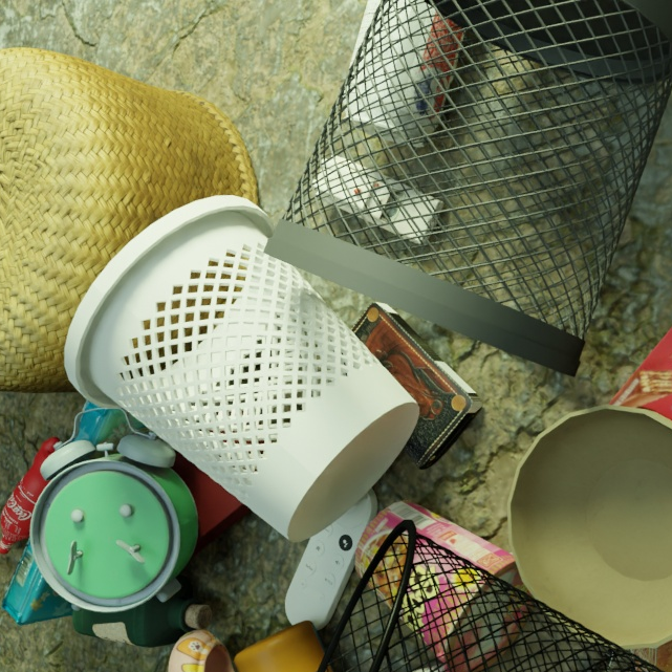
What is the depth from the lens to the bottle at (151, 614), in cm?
85.1
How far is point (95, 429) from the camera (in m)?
0.852
